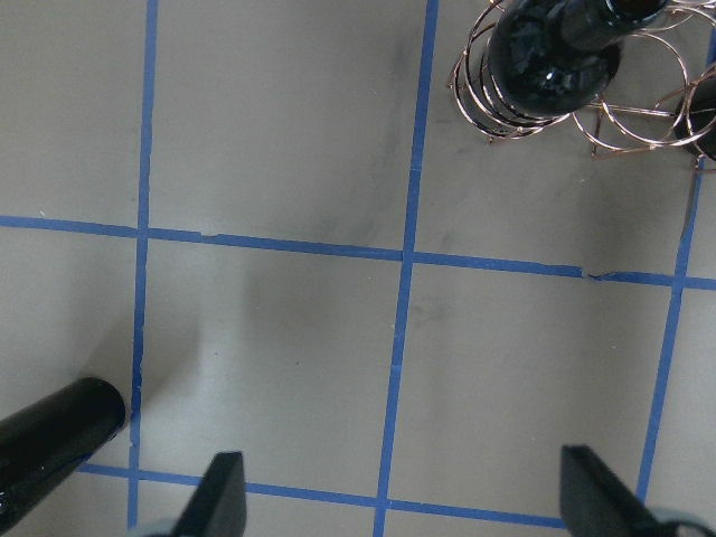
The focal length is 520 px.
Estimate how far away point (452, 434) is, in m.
0.482
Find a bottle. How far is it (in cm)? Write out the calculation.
Position in the image: (53, 435)
Edges: (15, 414), (68, 473)
Size in the image = √((68 - 15)² + (473 - 414)²) = 79 px
Real size ≈ 6.2 cm
Depth = focal length × real size / size in the image = 520 × 6.2 / 79 = 40.8 cm
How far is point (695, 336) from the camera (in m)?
0.456
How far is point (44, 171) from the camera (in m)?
0.475
